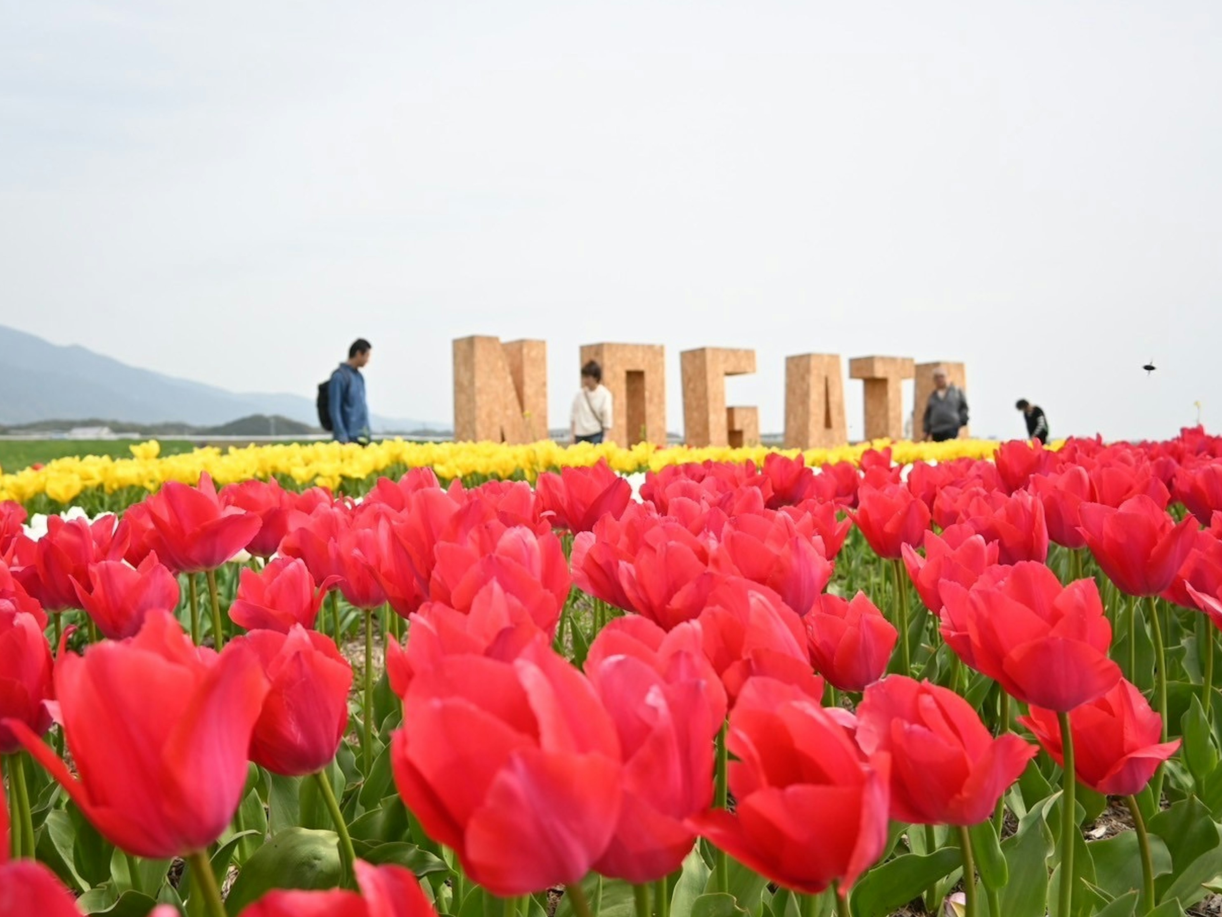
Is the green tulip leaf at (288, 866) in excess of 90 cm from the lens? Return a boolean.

false

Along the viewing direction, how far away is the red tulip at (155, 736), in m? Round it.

0.44

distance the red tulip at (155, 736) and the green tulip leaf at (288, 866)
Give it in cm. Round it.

19

